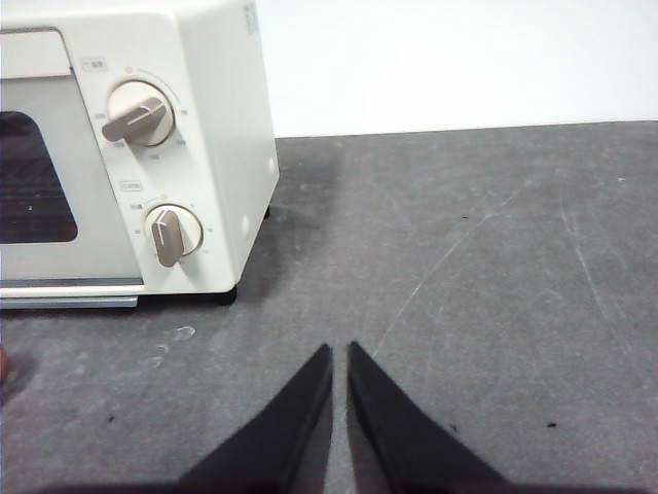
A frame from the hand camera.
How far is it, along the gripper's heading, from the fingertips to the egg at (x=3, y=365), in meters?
0.139
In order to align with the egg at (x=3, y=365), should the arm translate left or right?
left
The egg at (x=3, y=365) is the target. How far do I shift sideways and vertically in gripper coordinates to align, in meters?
left: 0.209, down: 0.103
